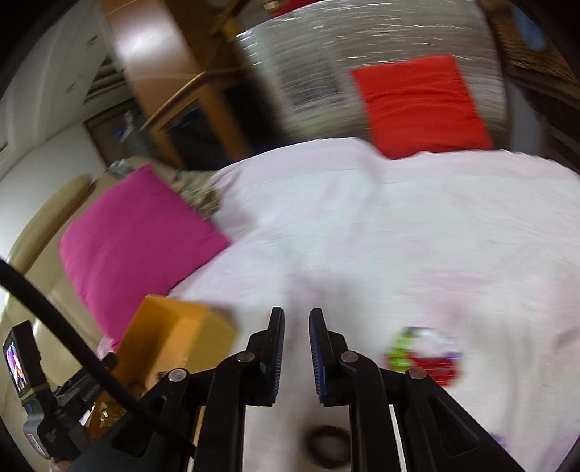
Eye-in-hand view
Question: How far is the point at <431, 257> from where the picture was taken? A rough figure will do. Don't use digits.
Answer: twenty-three centimetres

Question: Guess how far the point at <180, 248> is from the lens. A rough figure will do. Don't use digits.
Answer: forty-three centimetres

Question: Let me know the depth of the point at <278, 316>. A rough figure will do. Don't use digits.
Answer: eleven centimetres

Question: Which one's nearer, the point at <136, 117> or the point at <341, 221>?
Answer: the point at <341, 221>

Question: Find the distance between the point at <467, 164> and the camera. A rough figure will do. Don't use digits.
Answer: thirty-four centimetres

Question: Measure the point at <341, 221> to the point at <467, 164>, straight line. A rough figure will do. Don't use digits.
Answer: thirty-three centimetres

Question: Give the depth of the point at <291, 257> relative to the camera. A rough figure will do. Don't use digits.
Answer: thirty-four centimetres

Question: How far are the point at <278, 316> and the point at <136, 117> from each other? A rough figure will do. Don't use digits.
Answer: four hundred seventy-six centimetres

